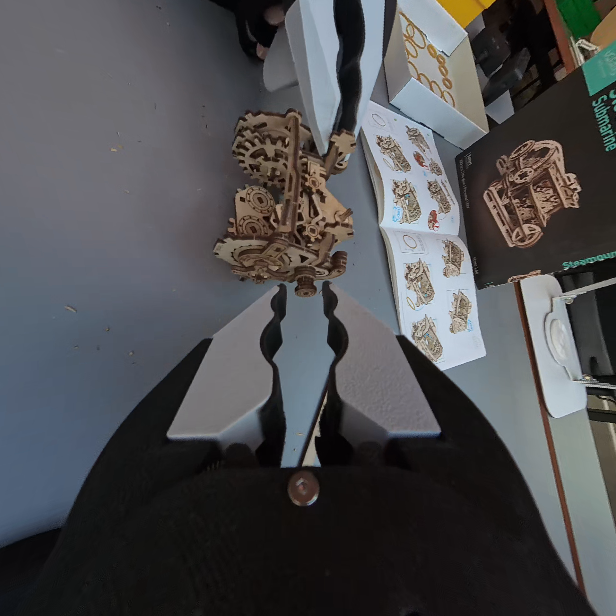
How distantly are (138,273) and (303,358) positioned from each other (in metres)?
0.116

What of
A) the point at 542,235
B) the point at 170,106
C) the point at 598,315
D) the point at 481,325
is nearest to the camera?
the point at 170,106

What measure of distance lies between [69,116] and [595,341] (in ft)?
5.048

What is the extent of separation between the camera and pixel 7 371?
11.2 cm

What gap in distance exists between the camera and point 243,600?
0.124ft

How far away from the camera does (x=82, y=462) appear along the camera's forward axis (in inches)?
4.67

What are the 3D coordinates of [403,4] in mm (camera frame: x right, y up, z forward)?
(132, 424, 361)

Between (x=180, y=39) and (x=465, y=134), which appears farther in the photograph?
(x=465, y=134)

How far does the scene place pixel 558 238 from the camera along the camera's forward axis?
10.20 inches

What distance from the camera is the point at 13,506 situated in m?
0.106

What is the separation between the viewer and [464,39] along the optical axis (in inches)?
15.89

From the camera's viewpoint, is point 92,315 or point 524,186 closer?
point 92,315

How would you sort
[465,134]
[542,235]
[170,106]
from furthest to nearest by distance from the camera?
[465,134]
[542,235]
[170,106]

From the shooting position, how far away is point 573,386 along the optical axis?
0.423 meters

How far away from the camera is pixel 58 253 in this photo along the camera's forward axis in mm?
129

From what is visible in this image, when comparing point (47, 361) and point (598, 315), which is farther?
point (598, 315)

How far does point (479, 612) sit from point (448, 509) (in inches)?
0.49

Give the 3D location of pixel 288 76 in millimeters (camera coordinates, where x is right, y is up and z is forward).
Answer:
(-12, 137, 154)

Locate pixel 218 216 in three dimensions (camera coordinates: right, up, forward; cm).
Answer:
(-6.1, 6.2, 17.6)

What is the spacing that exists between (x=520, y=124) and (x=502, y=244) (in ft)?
0.458

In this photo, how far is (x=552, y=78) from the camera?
1468 millimetres

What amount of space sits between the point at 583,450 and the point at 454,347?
344 millimetres

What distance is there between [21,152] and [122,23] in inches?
4.57
